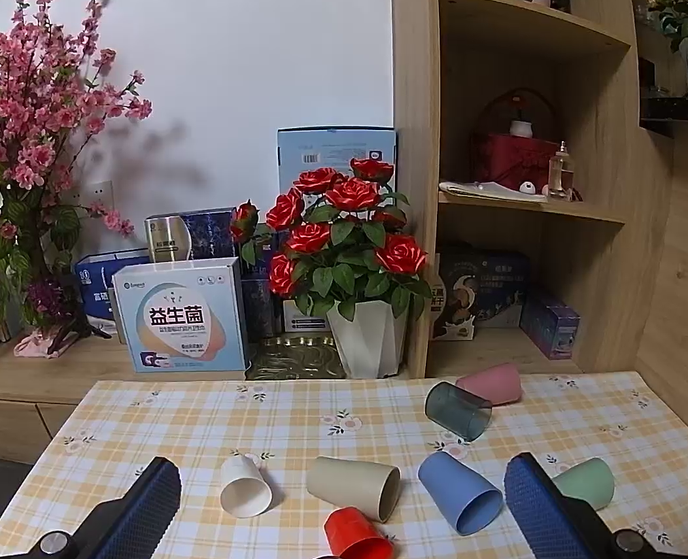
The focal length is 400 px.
Prompt: How far does the camera sit from the table near x=670, y=431? Answer in a sentence.
Response: The depth at the table near x=670, y=431 is 54.5 cm.

Prompt: How far does the camera sit from the spot at x=461, y=167? Answer in a sentence.
Response: The depth at the spot at x=461, y=167 is 96.0 cm.

Prompt: How far does the camera sit from the spot at x=479, y=272? Answer in a sentence.
Response: The depth at the spot at x=479, y=272 is 92.2 cm.

